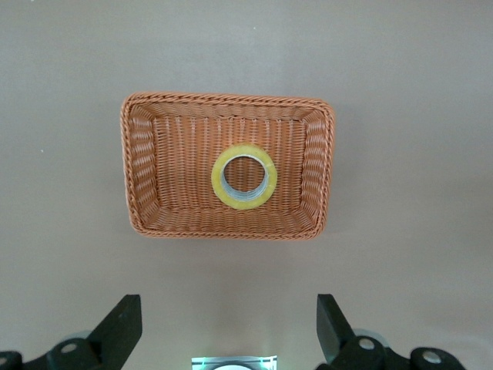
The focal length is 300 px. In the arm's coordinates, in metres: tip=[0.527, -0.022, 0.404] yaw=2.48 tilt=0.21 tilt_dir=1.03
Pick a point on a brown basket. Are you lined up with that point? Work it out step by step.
Brown basket: at (175, 132)
Where the gripper would land: (237, 159)
Error right in the image ≈ -0.111 m
Error up in the image ≈ 0.049 m
Image right, in the arm's axes = (cos(yaw), sin(yaw)) = (cos(2.48), sin(2.48)) = (-0.789, 0.614)
Image up, in the arm's axes = (-sin(yaw), cos(yaw)) = (-0.614, -0.789)
Move = error right · image right + error up · image up = -0.111 · (-0.789, 0.614) + 0.049 · (-0.614, -0.789) = (0.057, -0.107) m
Target = tip + move = (0.527, -0.022) + (0.057, -0.107) = (0.584, -0.129) m
Distance to move = √(0.057² + (-0.107)²) = 0.121 m
Lined up (within 0.02 m)? 0.121 ≥ 0.02, so no
